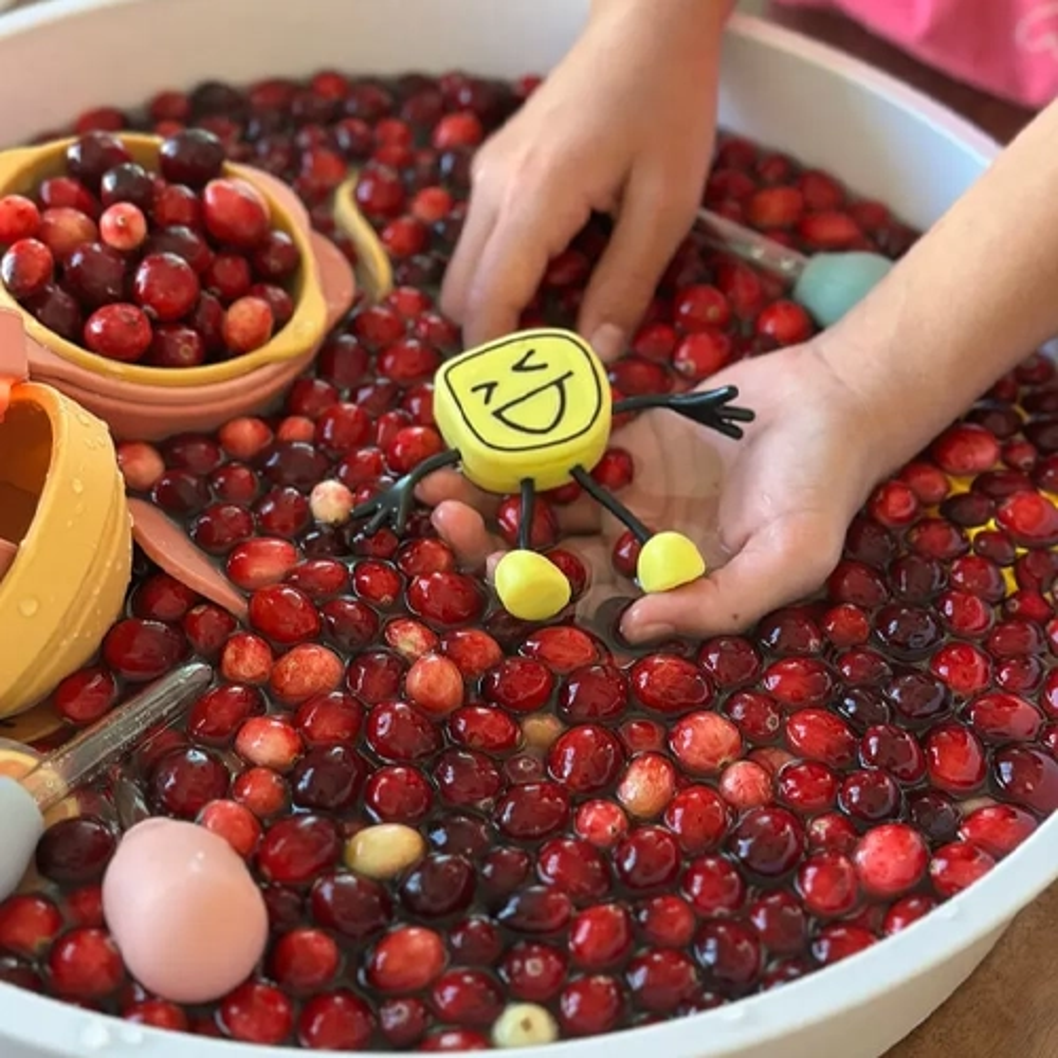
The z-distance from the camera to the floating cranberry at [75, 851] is 51.7 cm.
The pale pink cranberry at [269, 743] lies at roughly 54.3 cm from the camera.
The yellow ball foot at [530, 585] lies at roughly 56.3 cm from the camera.
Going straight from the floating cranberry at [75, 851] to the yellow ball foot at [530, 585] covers 12.4 cm.
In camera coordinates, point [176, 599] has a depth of 57.4 cm.
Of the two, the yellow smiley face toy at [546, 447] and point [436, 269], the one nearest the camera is the yellow smiley face toy at [546, 447].
